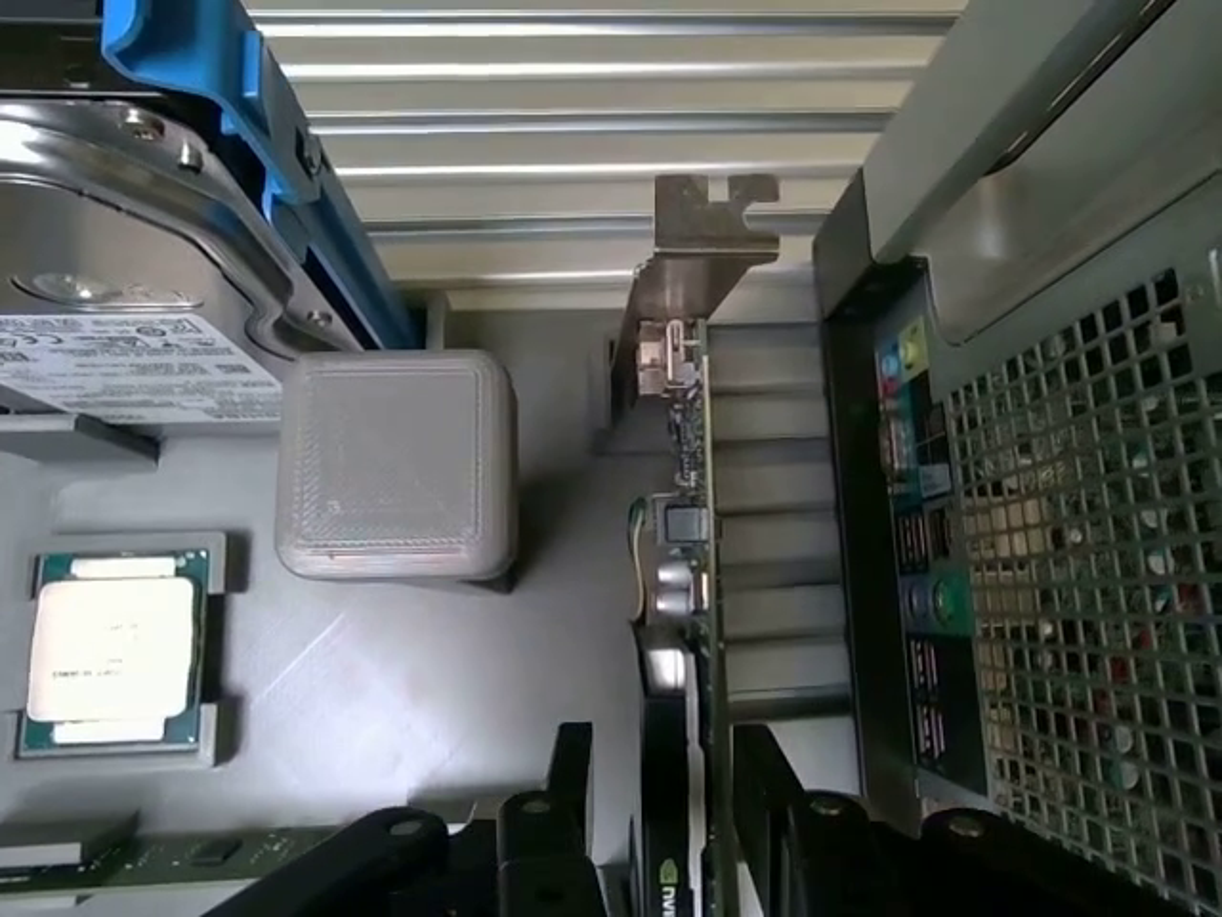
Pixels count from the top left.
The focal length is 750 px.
Looking at the picture, what's the actual width of the translucent block? -> Approx. 1.1 in.
which is deeper the gpu or the translucent block -> The gpu.
Which is more close to camera, the CPU or the hard drive? -> The hard drive.
